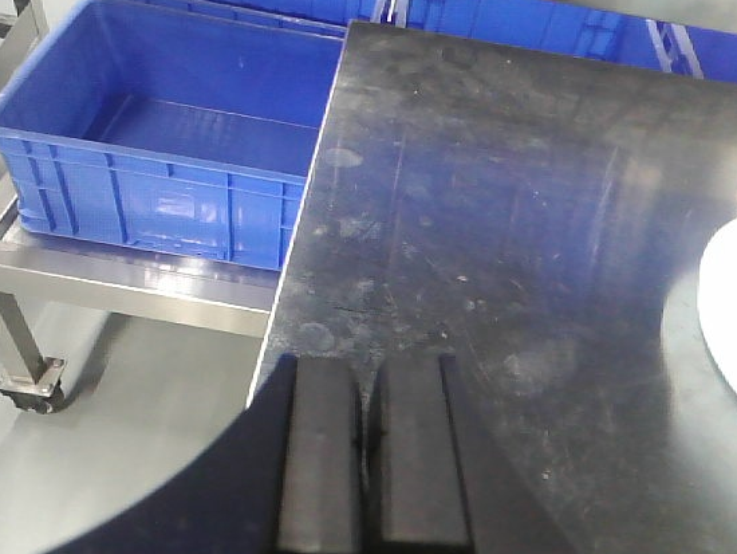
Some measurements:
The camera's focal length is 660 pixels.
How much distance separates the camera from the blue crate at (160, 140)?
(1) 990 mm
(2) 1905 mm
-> 1
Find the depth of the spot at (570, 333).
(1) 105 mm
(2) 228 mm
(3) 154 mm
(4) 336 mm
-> 4
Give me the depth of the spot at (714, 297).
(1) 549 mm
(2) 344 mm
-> 2
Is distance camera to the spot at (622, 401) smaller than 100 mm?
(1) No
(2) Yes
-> 1
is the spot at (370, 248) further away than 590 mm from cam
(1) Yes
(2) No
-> 2
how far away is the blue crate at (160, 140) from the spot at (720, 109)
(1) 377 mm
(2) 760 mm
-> 2
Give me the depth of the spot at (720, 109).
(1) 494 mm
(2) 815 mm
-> 1
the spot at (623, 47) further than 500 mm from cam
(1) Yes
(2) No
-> 1
